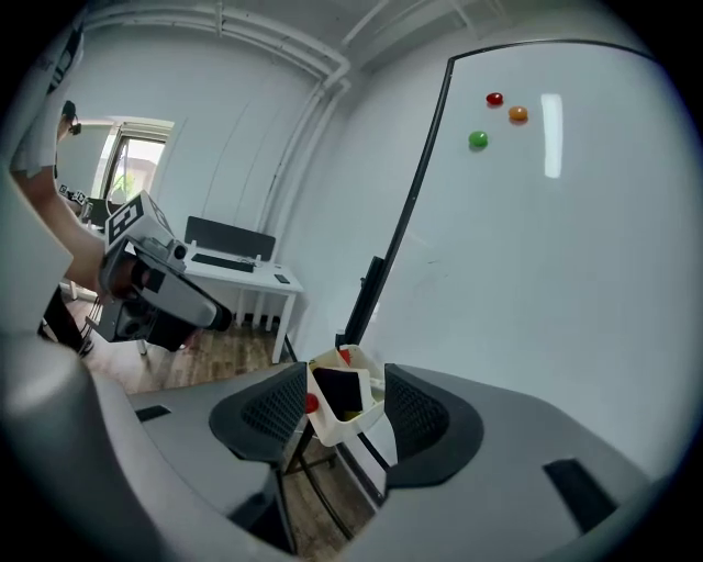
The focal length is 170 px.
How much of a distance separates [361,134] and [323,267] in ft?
4.033

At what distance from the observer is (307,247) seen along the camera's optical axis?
1.530m

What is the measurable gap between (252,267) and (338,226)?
2.384 feet

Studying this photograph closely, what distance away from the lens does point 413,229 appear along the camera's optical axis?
25.4 centimetres

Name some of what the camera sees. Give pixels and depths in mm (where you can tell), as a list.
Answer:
- red magnet [493, 101]
- eraser [339, 390]: 203 mm
- orange magnet [516, 113]
- green magnet [477, 138]

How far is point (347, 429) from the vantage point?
0.188m

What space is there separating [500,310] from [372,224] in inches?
32.68

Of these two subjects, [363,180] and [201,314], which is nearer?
[201,314]

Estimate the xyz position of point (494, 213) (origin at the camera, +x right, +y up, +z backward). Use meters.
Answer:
(0.177, 0.085, -0.157)

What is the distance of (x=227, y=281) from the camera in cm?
90.4

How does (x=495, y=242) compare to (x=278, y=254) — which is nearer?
(x=495, y=242)

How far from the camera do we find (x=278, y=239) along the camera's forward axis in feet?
5.042

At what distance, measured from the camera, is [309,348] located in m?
1.254

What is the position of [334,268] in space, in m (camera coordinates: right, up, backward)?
(-0.107, 0.096, -1.123)

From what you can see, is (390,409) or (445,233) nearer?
(390,409)

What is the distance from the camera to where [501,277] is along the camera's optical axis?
0.485ft

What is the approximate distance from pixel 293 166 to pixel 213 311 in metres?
1.772

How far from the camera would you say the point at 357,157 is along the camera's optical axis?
45.31 inches
